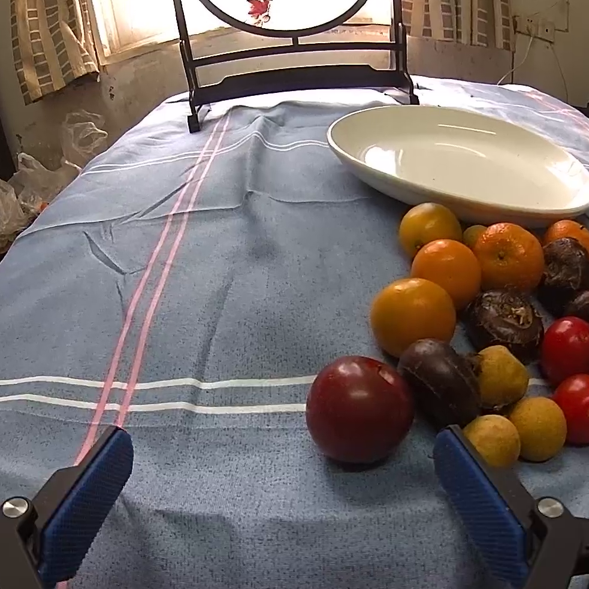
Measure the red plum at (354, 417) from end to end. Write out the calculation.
Real size ~ 3.8 cm
Edge pixels: (333, 461), (382, 362)
Size in pixels = sqrt((382 - 333)**2 + (461 - 362)**2) = 110 px
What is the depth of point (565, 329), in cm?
13.0
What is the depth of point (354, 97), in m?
0.539
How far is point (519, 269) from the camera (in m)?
0.165
